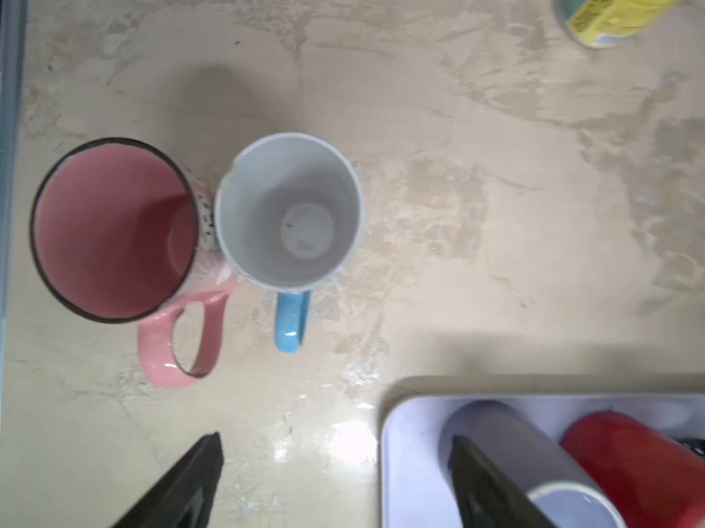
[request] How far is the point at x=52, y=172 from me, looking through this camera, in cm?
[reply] roughly 13.7 centimetres
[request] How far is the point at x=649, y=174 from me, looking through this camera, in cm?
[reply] roughly 27.6 centimetres
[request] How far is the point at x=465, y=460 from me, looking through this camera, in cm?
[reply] roughly 8.5 centimetres
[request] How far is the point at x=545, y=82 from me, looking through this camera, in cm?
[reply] roughly 27.1 centimetres
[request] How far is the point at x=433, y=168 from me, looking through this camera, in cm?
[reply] roughly 26.7 centimetres
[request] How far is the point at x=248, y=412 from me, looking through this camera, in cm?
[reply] roughly 26.0 centimetres
